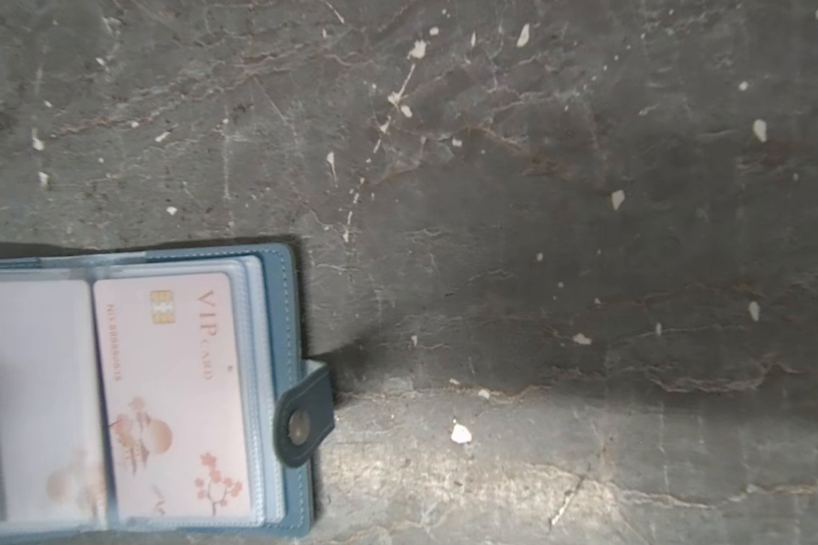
Question: For someone being photographed and looking back at this camera, is the pale pink credit card at (167,329) on their right or left?
Answer: right

Question: In photo terms, if a rope tied to the pale pink credit card at (167,329) is pulled leftwards, does the pale pink credit card at (167,329) move away from the centre or toward the centre?
Answer: away from the centre

